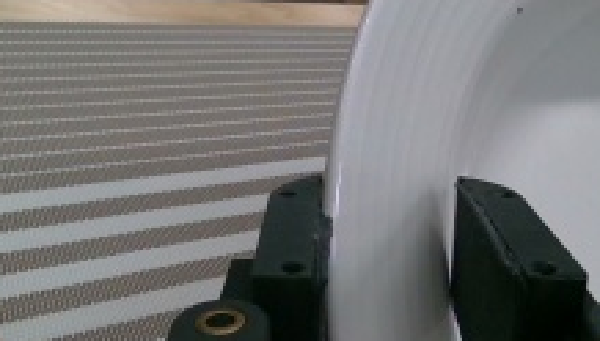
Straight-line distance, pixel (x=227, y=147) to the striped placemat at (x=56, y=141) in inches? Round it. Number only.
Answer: 3
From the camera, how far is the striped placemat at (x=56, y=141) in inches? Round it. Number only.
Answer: 12
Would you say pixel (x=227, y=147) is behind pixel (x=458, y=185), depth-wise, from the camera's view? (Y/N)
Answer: Y
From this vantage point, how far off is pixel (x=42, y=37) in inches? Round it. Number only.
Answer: 15
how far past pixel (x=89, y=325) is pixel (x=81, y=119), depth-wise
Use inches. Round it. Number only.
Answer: 4
